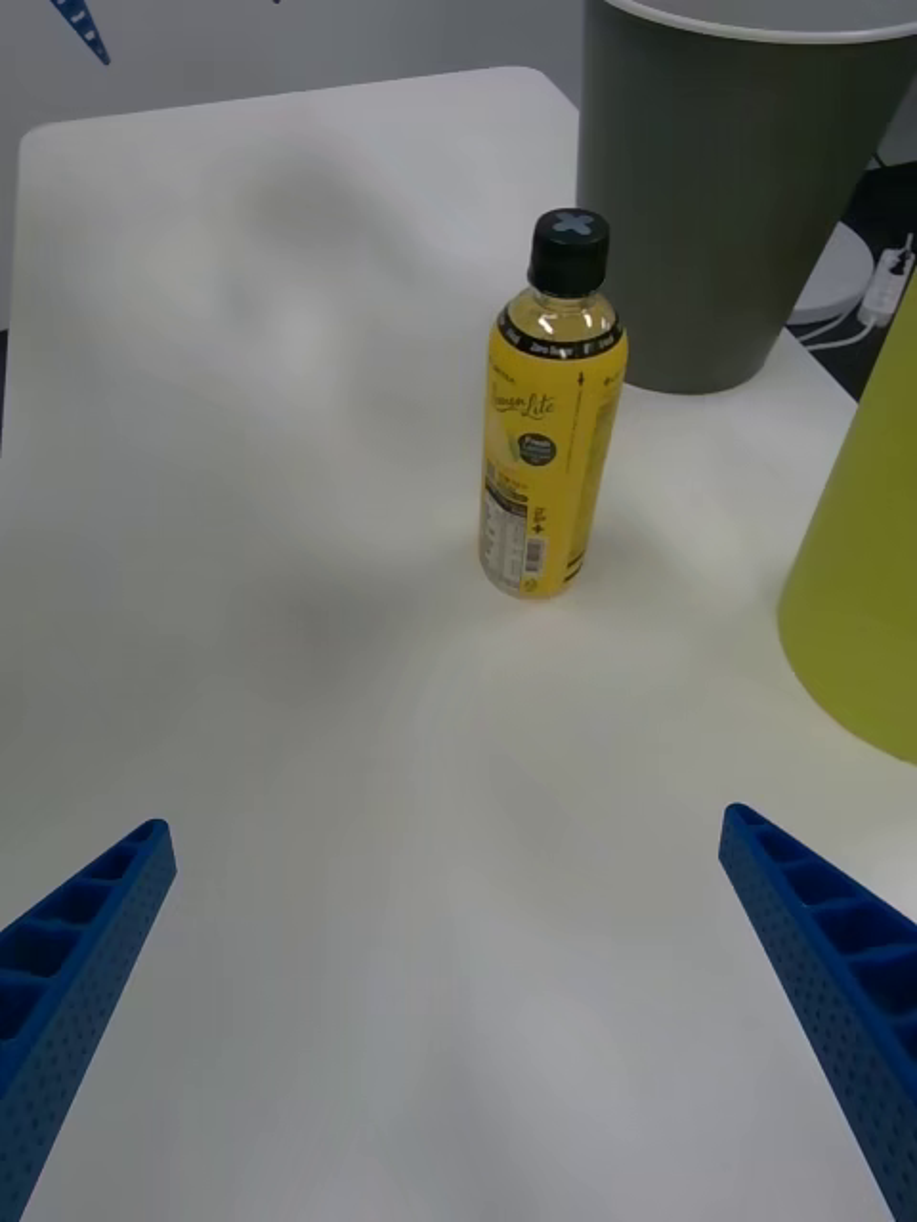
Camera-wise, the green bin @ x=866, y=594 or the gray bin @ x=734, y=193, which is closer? The green bin
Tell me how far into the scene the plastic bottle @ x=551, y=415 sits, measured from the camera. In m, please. About 0.334 metres
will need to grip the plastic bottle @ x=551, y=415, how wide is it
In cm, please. About 6.0 centimetres
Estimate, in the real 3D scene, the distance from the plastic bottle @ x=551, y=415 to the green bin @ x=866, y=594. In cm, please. About 16.7 centimetres
